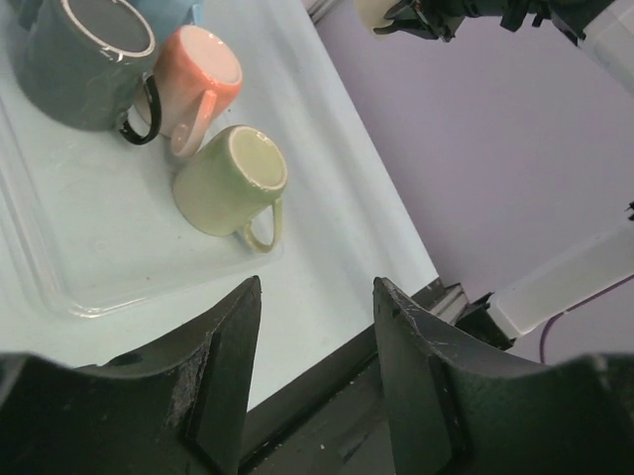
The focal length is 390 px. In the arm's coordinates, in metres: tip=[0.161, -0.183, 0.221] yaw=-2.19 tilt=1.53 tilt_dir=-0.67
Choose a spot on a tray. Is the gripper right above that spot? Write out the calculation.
Tray: pixel (102, 242)
Going straight down, the gripper lands at: (103, 392)
Gap right in the image: about -0.035 m
Gap up in the image: about 0.113 m
Image right, in the arm's axes = (cos(yaw), sin(yaw)) = (cos(-2.19), sin(-2.19)) = (-0.580, -0.814)
Image up, in the arm's axes = (-sin(yaw), cos(yaw)) = (0.814, -0.580)
Move = gap right * image right + gap up * image up = -0.035 * (-0.580, -0.814) + 0.113 * (0.814, -0.580) = (0.112, -0.037) m
Goal = tip + move = (0.161, -0.183) + (0.112, -0.037) = (0.273, -0.220) m
Distance to move = sqrt(0.112^2 + (-0.037)^2) = 0.118 m
Lined up (within 0.02 m)? 0.118 >= 0.02, so no
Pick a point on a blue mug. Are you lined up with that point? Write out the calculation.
Blue mug: pixel (165, 17)
Going straight down, the gripper lands at: (103, 392)
Gap right in the image: about -0.071 m (as if seen from straight overhead; perspective puts the point's pixel right of the landing spot)
Gap up in the image: about 0.358 m
Image right, in the arm's axes = (cos(yaw), sin(yaw)) = (cos(-2.19), sin(-2.19)) = (-0.580, -0.814)
Image up, in the arm's axes = (-sin(yaw), cos(yaw)) = (0.814, -0.580)
Move = gap right * image right + gap up * image up = -0.071 * (-0.580, -0.814) + 0.358 * (0.814, -0.580) = (0.333, -0.150) m
Goal = tip + move = (0.161, -0.183) + (0.333, -0.150) = (0.494, -0.333) m
Distance to move = sqrt(0.333^2 + (-0.150)^2) = 0.365 m
Lined up (within 0.02 m)? 0.365 >= 0.02, so no
